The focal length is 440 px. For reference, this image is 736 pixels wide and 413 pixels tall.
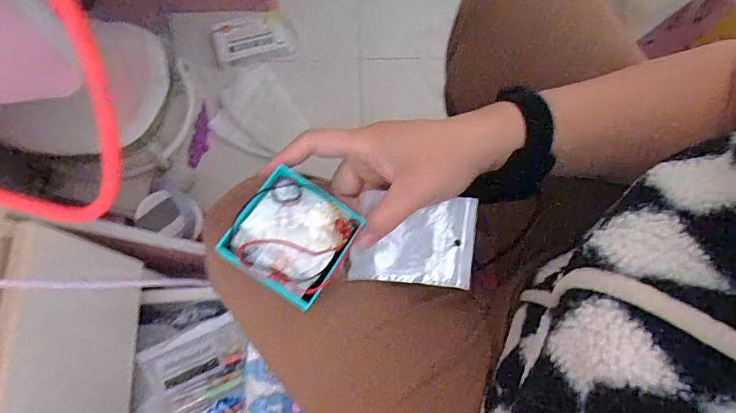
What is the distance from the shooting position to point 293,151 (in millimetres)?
314

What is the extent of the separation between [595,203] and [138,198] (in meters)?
0.711

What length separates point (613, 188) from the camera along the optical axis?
330 millimetres

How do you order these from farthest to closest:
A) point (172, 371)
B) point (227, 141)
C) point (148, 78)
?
1. point (227, 141)
2. point (148, 78)
3. point (172, 371)

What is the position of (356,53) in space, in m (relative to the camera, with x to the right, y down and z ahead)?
(-0.024, -0.322, 0.923)

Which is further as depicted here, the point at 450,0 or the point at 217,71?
the point at 450,0

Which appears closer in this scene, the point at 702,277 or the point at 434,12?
the point at 702,277

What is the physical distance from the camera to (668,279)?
0.621 ft

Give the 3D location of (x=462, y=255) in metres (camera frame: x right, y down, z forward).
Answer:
(0.073, 0.038, 0.338)

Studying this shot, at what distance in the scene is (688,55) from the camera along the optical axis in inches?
12.84

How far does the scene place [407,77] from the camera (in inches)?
36.18

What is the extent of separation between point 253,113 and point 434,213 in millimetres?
629

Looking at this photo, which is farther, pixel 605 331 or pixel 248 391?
pixel 248 391

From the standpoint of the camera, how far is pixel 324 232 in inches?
11.92

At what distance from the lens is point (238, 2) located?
36.24 inches

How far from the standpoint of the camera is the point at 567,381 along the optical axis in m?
0.196

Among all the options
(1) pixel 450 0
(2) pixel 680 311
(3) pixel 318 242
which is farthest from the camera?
(1) pixel 450 0

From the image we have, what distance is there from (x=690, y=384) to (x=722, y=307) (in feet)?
0.121

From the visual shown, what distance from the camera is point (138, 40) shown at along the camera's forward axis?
0.662 m

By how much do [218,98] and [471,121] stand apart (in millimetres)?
671

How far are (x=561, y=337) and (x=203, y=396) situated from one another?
441mm

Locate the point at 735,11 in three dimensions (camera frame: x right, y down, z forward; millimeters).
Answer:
(536, -285, 638)

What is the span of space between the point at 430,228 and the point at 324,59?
685mm
